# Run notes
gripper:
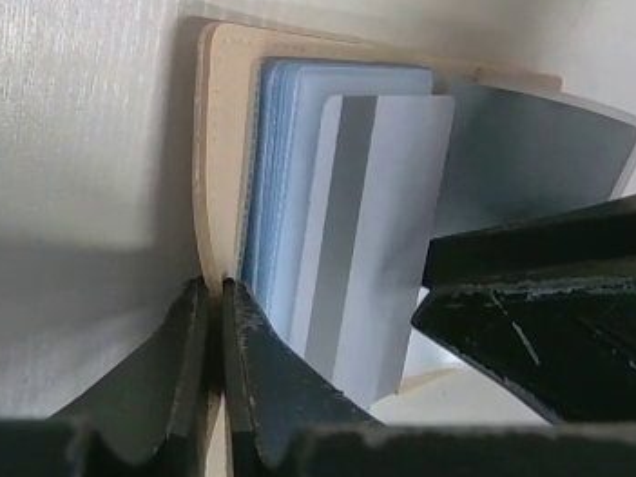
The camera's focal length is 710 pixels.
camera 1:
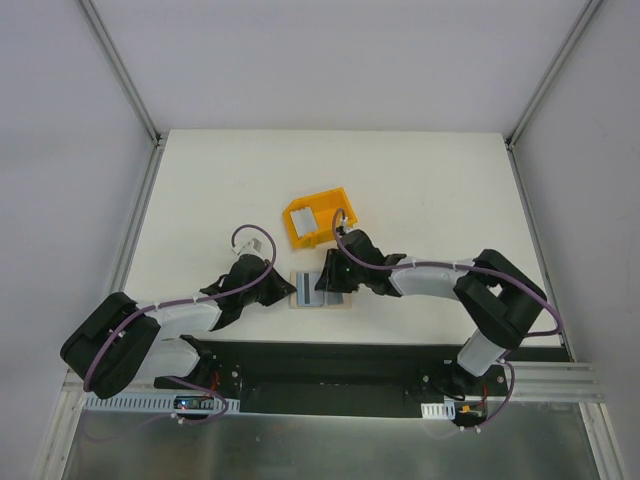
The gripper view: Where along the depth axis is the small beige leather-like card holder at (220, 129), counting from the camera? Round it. 0.13 m
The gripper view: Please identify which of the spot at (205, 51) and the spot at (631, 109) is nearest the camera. The spot at (205, 51)
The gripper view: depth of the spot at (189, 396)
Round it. 0.09 m
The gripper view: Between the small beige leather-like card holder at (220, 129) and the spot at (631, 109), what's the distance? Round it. 0.25 m
